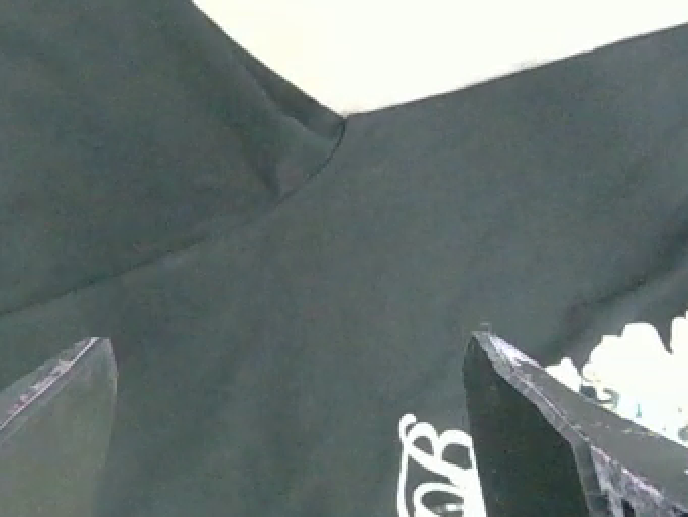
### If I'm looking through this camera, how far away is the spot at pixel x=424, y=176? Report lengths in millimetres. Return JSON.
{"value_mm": 370}

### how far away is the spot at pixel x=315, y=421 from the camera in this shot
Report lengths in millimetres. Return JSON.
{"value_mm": 326}

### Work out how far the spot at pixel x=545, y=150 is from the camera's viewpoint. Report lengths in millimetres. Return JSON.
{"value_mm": 401}

